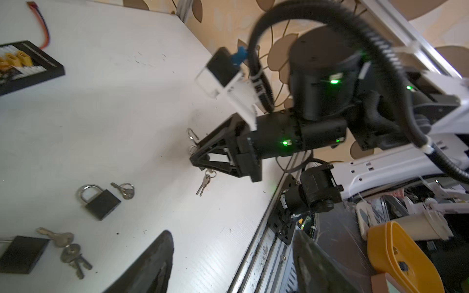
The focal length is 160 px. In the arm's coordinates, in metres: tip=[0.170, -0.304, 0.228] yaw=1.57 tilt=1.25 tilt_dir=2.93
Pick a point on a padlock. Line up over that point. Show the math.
Padlock: at (103, 203)
Going straight down, the gripper lands at: (151, 276)
Offset right in the image ≈ -0.092 m
Offset up in the image ≈ 0.077 m
Image right, in the arm's axes = (cos(yaw), sin(yaw)) = (cos(1.57), sin(1.57)) = (0.001, 1.000)
Image up, in the arm's axes = (-sin(yaw), cos(yaw)) = (-1.000, 0.001)
Move = offset right * image right + offset up * image up = -0.092 * (0.001, 1.000) + 0.077 * (-1.000, 0.001) = (-0.077, -0.092) m
Target = tip + move = (0.170, -0.304) + (-0.077, -0.092) = (0.093, -0.396) m
Length of the move = sqrt((-0.077)^2 + (-0.092)^2) = 0.120 m
Lined up before the move (within 0.02 m)? 0.120 >= 0.02, so no
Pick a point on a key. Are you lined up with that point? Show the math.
Key: at (206, 181)
Going straight down, the gripper lands at: (151, 276)
Offset right in the image ≈ 0.058 m
Offset up in the image ≈ 0.149 m
Image right, in the arm's axes = (cos(yaw), sin(yaw)) = (cos(1.57), sin(1.57)) = (0.001, 1.000)
Image up, in the arm's axes = (-sin(yaw), cos(yaw)) = (-1.000, 0.001)
Move = offset right * image right + offset up * image up = 0.058 * (0.001, 1.000) + 0.149 * (-1.000, 0.001) = (-0.149, 0.058) m
Target = tip + move = (0.170, -0.304) + (-0.149, 0.058) = (0.021, -0.246) m
Length of the move = sqrt((-0.149)^2 + 0.058^2) = 0.160 m
Lined up (within 0.02 m)? 0.160 >= 0.02, so no
